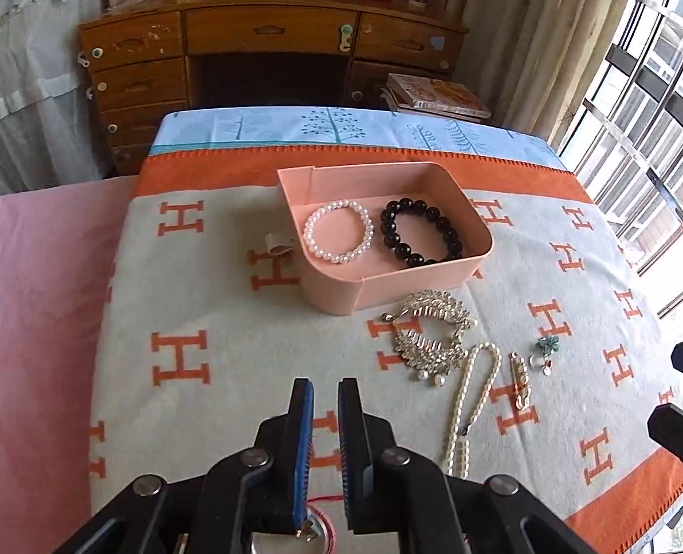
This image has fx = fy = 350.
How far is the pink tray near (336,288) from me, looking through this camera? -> 10.0 inches
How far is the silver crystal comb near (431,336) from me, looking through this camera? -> 11.2 inches
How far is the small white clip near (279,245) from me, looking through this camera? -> 11.0 inches
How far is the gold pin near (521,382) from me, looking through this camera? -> 10.6 inches
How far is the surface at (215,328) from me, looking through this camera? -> 10.2 inches
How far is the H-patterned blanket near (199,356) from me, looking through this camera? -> 9.6 inches
